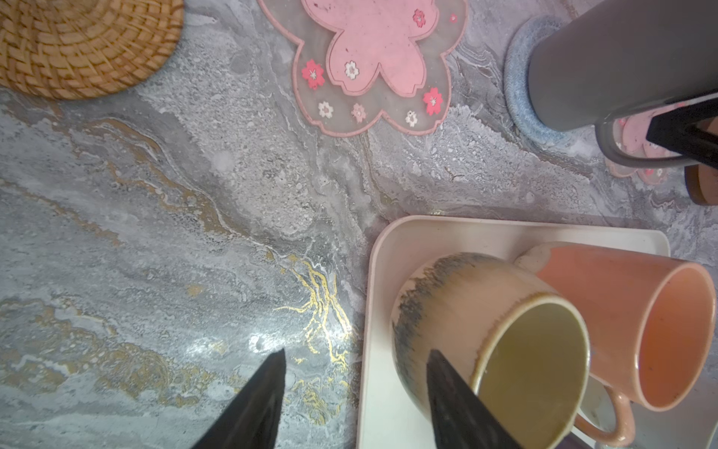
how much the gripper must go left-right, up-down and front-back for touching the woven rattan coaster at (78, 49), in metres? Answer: left by 0.135 m, then up by 0.103 m, then forward by 0.086 m
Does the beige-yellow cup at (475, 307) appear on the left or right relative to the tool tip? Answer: right
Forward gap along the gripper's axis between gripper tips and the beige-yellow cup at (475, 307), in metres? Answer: about 0.030 m
